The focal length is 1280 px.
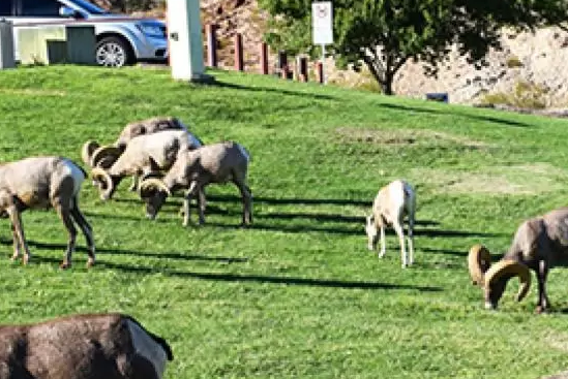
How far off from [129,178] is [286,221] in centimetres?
421

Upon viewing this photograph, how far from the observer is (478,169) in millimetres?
27088

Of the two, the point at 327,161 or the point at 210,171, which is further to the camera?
the point at 327,161

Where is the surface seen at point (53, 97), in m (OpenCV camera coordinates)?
(-5.38, -2.15, 30.44)

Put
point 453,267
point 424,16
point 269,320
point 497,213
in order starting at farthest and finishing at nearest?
point 424,16 > point 497,213 > point 453,267 > point 269,320

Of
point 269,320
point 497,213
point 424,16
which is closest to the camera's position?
point 269,320

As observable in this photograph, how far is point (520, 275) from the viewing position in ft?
49.9

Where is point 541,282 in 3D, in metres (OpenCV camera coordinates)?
(3.16, 1.14, 15.55)

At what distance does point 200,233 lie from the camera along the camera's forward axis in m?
20.1

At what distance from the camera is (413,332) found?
14.3 metres

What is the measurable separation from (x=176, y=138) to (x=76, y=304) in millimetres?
7077

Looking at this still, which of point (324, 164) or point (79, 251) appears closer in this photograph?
point (79, 251)

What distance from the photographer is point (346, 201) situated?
23.4 metres

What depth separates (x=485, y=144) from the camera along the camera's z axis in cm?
3016

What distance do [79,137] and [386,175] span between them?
20.8ft

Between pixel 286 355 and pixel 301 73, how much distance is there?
38.8 metres

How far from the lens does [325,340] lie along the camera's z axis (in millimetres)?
13847

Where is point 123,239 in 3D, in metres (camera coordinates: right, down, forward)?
(-2.39, 0.74, 19.31)

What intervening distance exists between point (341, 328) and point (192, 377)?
2.59m

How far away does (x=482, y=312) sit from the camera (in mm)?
15474

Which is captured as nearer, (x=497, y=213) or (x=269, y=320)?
(x=269, y=320)

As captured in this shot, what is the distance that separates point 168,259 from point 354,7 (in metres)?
38.5

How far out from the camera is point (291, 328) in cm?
1431
